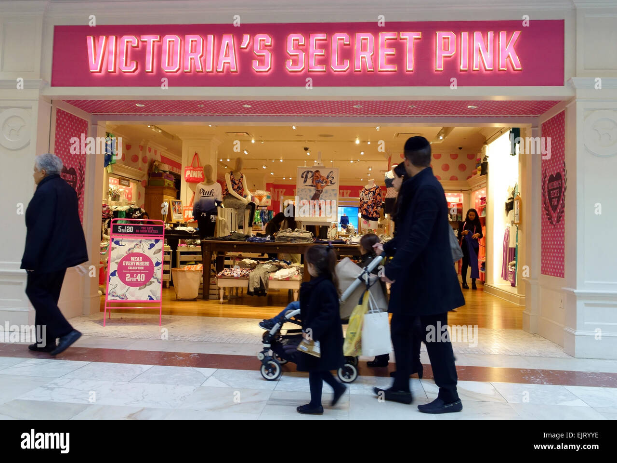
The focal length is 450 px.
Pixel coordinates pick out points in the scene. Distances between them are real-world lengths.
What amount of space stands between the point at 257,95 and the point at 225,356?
2.67 meters

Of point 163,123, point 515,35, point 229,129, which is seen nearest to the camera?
point 515,35

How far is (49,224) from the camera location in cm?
359

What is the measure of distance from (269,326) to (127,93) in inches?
122

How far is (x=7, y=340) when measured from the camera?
4297 mm

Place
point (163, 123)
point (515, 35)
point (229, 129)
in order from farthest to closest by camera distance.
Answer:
point (229, 129) > point (163, 123) > point (515, 35)

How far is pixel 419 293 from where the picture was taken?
8.72ft

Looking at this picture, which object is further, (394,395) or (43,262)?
(43,262)

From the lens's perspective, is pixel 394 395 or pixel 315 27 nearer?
pixel 394 395

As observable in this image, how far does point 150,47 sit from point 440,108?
3258mm

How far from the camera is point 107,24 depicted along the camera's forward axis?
16.2ft

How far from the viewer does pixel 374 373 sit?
141 inches

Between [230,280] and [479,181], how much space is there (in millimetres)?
6816

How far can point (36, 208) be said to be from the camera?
142 inches

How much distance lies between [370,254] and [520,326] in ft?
10.3

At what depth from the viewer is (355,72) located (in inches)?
183

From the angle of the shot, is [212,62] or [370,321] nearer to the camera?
[370,321]

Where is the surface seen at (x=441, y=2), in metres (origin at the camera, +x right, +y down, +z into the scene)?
(1.35, -2.34, 4.56)

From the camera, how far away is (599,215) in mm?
4239

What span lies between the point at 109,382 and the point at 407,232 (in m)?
2.28

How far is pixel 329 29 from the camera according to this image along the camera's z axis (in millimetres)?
4722

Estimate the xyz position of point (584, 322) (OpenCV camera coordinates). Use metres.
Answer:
(2.59, 0.85, 4.18)

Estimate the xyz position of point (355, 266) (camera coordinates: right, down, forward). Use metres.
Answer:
(0.37, 0.28, 3.54)
